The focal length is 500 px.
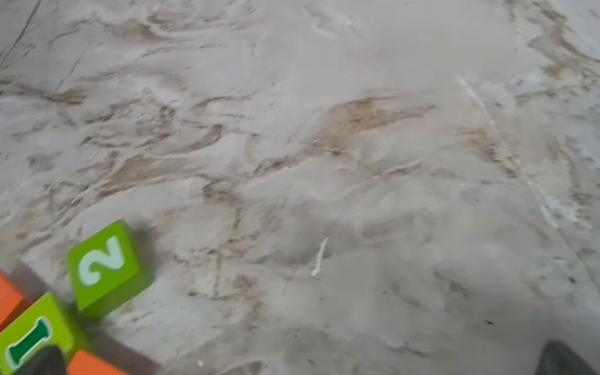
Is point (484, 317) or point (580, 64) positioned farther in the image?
point (580, 64)

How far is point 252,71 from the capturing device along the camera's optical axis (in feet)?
0.975

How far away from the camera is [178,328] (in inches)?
9.32

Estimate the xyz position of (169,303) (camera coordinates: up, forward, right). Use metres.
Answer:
(-0.046, 0.242, -0.059)

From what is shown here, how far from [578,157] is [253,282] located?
161 millimetres

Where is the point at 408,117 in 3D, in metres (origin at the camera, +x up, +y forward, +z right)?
(0.036, 0.263, 0.058)

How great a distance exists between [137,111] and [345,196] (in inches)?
5.40

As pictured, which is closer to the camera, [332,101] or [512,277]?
[512,277]

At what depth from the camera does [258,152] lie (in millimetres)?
271

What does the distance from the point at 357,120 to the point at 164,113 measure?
4.49 inches

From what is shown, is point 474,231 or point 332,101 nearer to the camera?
point 474,231

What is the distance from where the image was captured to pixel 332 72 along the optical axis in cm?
28.5

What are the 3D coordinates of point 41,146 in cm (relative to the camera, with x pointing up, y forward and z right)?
(2.4, 30.0, -15.3)

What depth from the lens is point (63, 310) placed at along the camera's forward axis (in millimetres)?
232

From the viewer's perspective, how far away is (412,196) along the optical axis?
243mm

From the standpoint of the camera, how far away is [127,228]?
24.7 centimetres

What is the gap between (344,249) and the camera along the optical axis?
238mm

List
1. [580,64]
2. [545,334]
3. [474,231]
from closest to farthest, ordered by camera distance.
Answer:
[545,334] → [474,231] → [580,64]

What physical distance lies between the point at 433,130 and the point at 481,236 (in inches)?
2.18

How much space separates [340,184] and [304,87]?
0.205ft

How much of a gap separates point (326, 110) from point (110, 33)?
16.9 cm

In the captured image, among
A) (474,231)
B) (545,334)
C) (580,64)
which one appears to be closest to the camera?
(545,334)

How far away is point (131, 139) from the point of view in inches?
11.42
